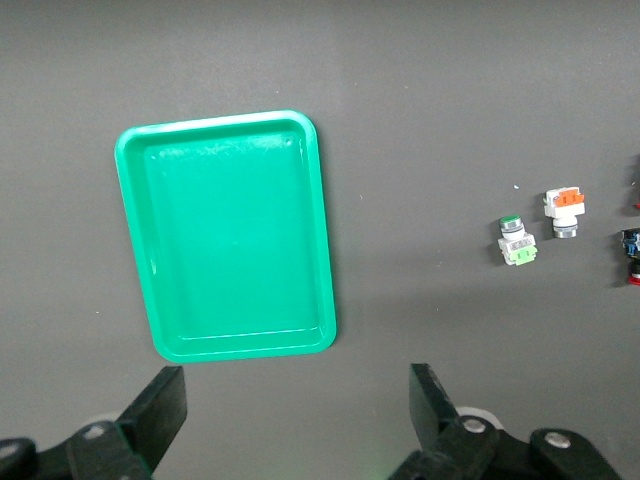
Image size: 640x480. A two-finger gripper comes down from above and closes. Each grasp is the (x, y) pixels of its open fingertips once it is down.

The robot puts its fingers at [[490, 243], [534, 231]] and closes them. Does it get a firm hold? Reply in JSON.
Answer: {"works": true}

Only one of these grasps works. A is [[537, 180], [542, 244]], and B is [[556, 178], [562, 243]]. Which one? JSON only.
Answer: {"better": "B", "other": "slips"}

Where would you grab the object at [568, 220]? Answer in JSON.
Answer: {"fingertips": [[541, 238], [578, 180]]}

